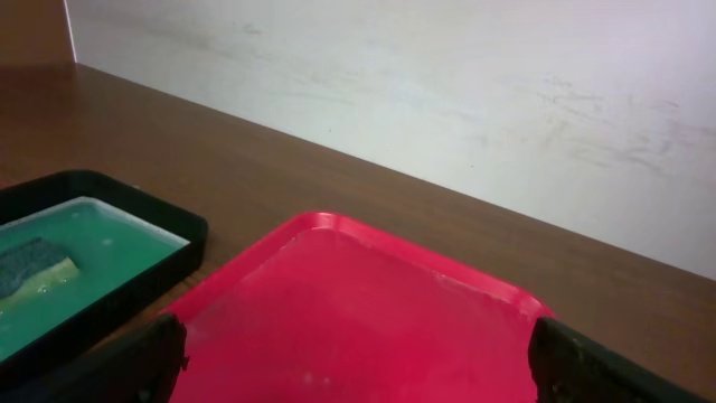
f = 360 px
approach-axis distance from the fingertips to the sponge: 167 mm
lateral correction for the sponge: left
